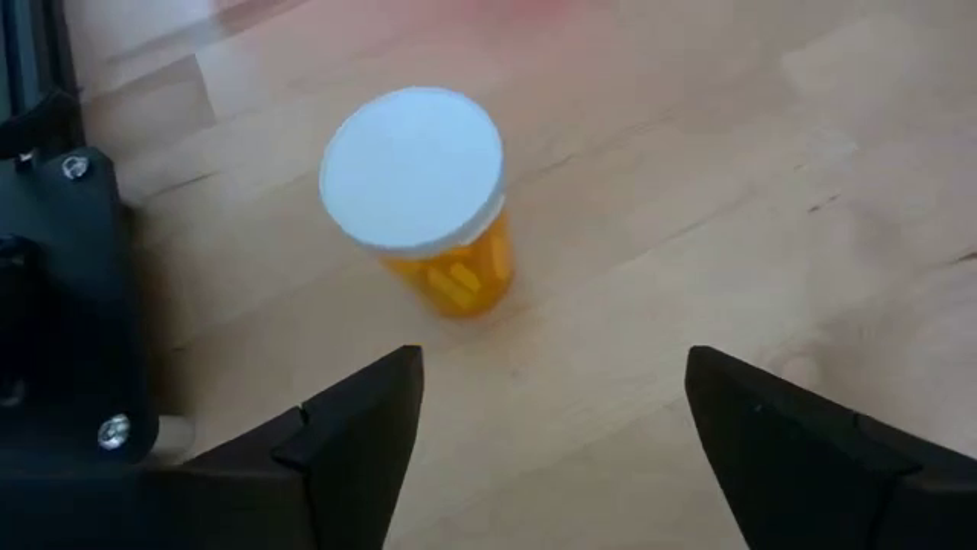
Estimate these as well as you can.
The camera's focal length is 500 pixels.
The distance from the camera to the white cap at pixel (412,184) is 11.3 cm.
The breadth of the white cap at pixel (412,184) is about 4.3 cm.
